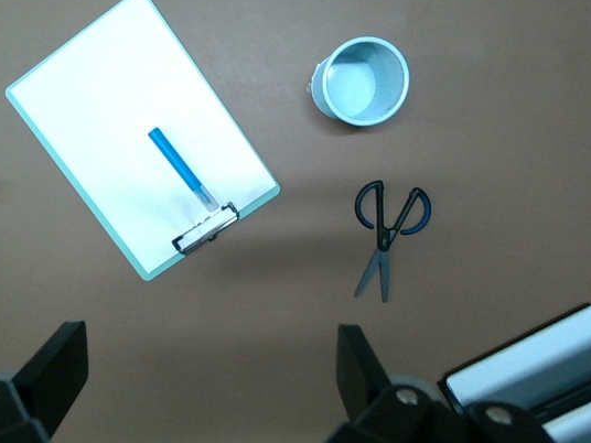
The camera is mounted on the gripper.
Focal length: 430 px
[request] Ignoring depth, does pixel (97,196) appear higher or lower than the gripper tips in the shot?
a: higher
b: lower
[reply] a: higher
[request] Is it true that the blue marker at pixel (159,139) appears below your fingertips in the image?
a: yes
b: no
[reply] b: no
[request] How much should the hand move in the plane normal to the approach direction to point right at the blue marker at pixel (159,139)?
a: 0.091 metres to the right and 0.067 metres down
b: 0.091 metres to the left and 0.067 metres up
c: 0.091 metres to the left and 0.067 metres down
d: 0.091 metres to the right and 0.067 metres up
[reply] b: 0.091 metres to the left and 0.067 metres up
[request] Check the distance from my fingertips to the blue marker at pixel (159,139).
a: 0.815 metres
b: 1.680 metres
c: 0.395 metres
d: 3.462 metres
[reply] c: 0.395 metres
